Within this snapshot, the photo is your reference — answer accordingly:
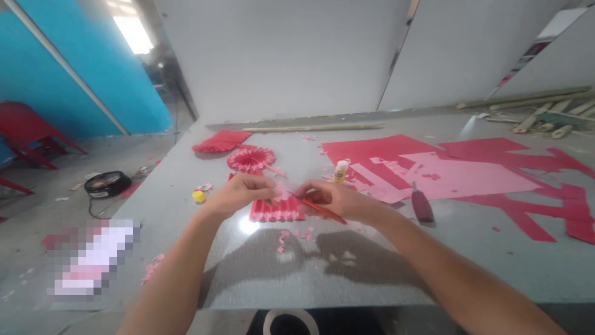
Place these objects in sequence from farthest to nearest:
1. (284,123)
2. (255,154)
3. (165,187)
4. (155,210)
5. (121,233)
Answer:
(284,123), (255,154), (165,187), (155,210), (121,233)

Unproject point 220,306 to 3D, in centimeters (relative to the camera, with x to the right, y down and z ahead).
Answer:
(-11.2, 27.1, 25.4)

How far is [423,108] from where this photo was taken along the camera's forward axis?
1.00 metres

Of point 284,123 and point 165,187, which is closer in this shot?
point 165,187

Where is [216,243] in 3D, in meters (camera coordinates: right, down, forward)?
(-0.156, 0.196, 0.343)

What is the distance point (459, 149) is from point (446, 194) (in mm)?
292

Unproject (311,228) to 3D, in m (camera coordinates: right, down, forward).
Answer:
(0.026, 0.162, 0.379)

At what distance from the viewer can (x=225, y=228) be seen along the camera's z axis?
1.231 feet

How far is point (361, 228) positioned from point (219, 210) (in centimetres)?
27.9

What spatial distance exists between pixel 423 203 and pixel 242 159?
47.3 cm

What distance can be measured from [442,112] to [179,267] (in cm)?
116.7

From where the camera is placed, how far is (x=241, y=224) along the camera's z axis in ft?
1.25

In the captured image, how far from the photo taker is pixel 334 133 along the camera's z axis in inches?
30.67

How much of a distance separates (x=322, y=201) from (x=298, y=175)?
0.712ft

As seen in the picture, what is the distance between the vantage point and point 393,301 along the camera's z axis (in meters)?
0.28

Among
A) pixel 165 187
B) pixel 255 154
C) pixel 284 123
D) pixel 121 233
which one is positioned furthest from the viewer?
pixel 284 123

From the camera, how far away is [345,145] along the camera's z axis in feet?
2.27

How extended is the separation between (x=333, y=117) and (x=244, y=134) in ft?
1.39

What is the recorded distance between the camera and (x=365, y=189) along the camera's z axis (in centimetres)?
48.8

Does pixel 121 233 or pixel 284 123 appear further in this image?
pixel 284 123

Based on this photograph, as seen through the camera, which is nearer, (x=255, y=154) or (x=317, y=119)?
(x=255, y=154)

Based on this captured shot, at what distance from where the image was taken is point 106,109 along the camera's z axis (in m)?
2.50

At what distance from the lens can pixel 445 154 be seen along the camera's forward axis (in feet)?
2.14
